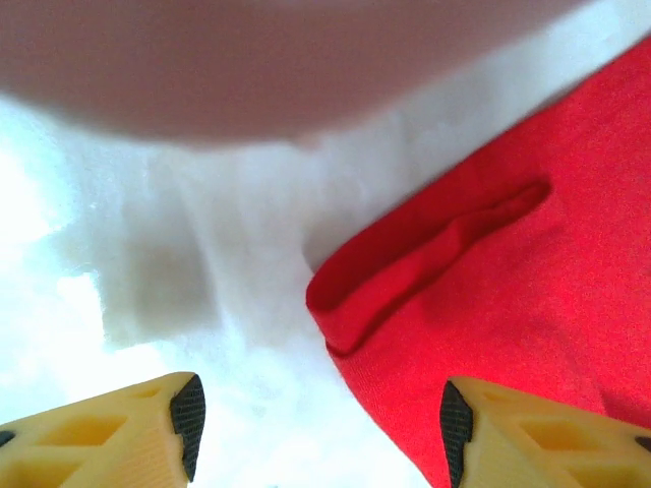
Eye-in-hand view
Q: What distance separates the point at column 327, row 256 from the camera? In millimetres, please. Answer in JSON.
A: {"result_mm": 114}
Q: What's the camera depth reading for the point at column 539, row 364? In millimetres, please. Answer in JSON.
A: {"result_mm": 146}
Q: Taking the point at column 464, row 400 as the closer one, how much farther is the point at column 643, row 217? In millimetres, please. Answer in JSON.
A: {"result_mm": 60}
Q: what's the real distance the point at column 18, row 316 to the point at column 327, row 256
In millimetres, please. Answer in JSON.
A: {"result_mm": 79}
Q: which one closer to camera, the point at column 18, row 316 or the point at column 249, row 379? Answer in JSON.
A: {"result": "point at column 18, row 316"}
